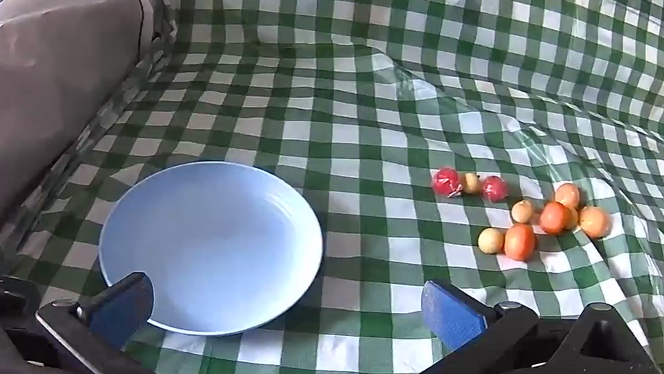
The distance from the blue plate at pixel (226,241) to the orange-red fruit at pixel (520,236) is 29 cm.
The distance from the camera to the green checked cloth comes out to 62 cm.
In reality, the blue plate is 20 cm wide.
